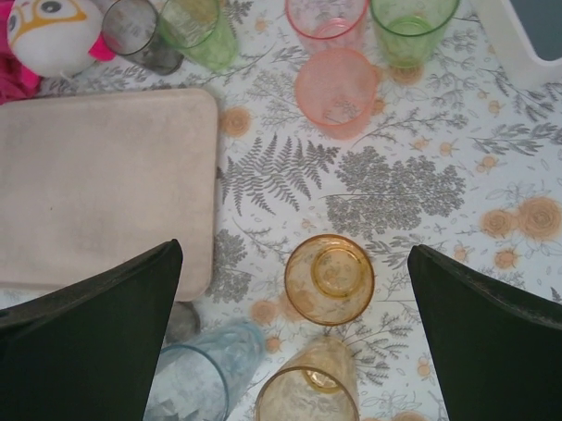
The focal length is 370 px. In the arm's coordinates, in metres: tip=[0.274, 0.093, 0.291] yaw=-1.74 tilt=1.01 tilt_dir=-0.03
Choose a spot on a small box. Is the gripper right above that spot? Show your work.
Small box: pixel (546, 30)
Going straight down, the gripper lands at: (350, 249)
Error right in the picture ≈ 0.194 m
Error up in the picture ≈ 0.208 m
Picture right, in the arm's axes = (cos(yaw), sin(yaw)) = (cos(-1.74), sin(-1.74)) = (-0.168, -0.986)
Picture up, in the arm's axes = (-sin(yaw), cos(yaw)) = (0.986, -0.168)
Move = error right · picture right + error up · picture up = 0.194 · (-0.168, -0.986) + 0.208 · (0.986, -0.168) = (0.172, -0.226) m
New position = tip + move = (0.274, 0.093) + (0.172, -0.226) = (0.446, -0.133) m
Length of the move = √(0.172² + (-0.226)²) = 0.284 m
Lined up (within 0.02 m)? 0.284 ≥ 0.02, so no
